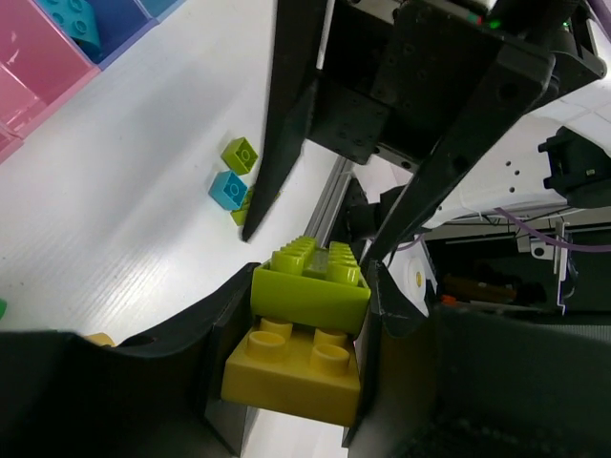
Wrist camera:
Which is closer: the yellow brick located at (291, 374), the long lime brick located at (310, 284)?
the yellow brick

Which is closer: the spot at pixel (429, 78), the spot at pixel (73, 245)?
the spot at pixel (429, 78)

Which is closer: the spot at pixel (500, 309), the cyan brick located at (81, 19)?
the cyan brick located at (81, 19)

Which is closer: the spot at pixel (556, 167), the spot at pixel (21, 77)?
the spot at pixel (21, 77)

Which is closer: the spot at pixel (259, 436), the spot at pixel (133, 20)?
the spot at pixel (133, 20)

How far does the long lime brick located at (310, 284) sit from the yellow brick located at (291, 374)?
0.030 m

